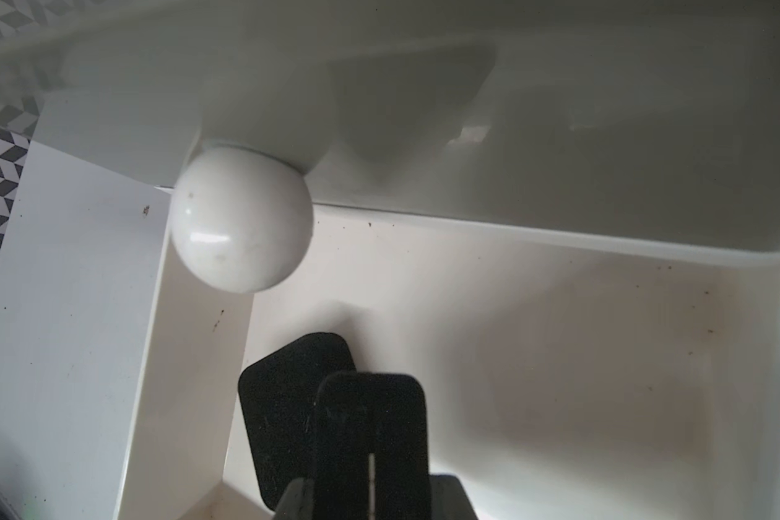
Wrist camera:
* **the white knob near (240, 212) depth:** 7 centimetres
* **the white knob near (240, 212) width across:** 3 centimetres
